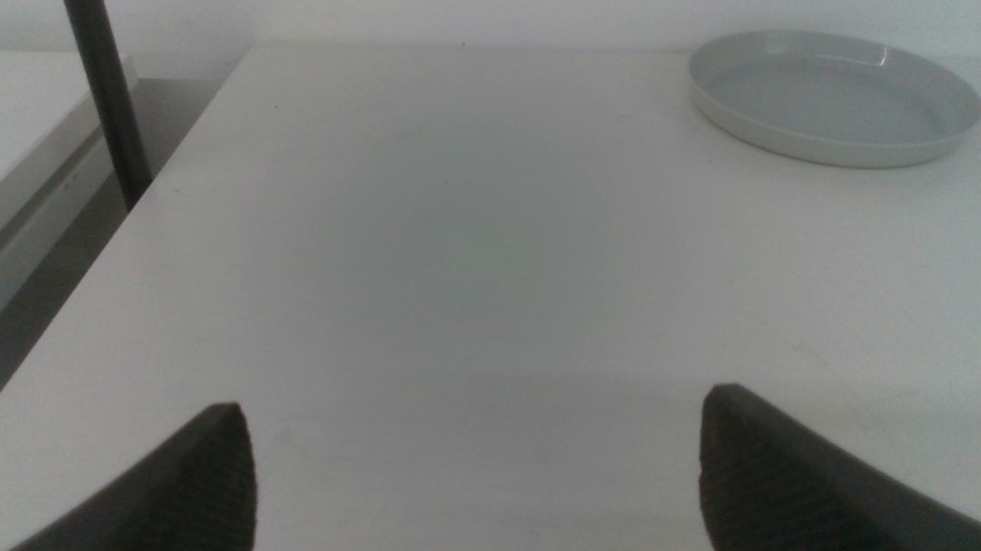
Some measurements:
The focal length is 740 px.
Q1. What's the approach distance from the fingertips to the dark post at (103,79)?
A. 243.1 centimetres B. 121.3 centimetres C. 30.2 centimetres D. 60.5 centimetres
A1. C

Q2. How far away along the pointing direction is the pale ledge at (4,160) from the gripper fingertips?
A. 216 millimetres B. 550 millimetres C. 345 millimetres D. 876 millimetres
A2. C

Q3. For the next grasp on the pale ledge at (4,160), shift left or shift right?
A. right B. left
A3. B

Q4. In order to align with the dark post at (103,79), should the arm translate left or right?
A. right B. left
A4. B

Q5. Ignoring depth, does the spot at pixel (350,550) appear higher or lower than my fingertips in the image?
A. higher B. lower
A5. B

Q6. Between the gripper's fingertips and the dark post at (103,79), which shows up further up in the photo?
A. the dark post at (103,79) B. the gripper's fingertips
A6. A

